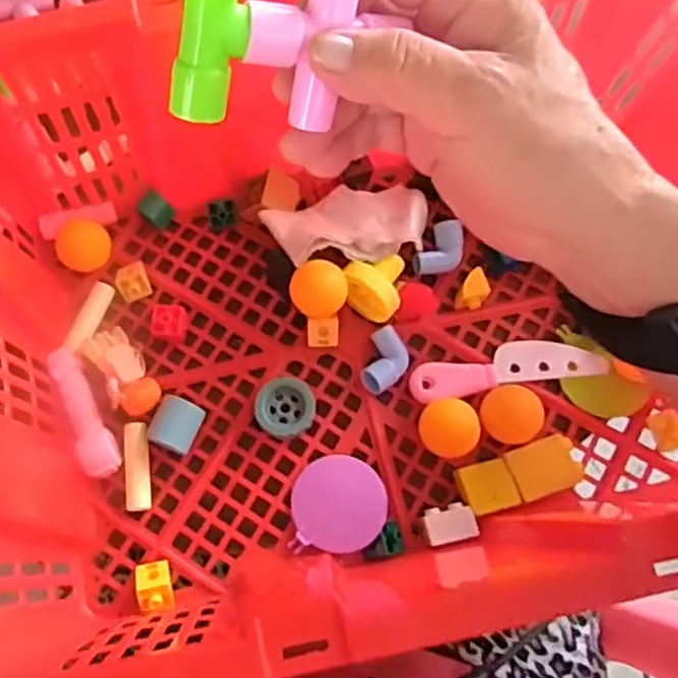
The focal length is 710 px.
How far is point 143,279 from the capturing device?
1.580ft

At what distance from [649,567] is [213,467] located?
0.251m

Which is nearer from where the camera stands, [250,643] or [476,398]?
[250,643]

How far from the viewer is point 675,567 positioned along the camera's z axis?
0.303m

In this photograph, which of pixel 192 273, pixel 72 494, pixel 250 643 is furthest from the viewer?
pixel 192 273

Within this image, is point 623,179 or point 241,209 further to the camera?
point 241,209

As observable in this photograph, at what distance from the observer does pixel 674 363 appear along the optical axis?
0.256 meters

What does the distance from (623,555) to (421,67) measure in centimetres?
20.8

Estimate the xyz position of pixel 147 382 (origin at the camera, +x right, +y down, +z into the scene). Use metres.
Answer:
(-0.126, 0.028, 0.449)

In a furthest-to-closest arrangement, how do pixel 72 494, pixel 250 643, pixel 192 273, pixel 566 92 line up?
pixel 192 273, pixel 72 494, pixel 250 643, pixel 566 92

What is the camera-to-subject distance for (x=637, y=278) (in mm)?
246

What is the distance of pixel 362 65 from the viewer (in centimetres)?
22.3

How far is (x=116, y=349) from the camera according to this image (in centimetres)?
45.2

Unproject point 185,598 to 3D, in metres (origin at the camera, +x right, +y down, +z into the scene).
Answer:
(-0.095, 0.158, 0.424)

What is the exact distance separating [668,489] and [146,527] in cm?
32.1

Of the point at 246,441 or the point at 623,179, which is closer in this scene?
the point at 623,179

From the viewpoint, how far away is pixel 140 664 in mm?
280

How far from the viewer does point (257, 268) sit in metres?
0.491

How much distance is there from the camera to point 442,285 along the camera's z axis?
502mm

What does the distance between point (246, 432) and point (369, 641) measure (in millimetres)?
200

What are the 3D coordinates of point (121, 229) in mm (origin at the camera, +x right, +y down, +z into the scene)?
(-162, -81, 502)

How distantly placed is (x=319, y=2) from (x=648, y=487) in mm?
364
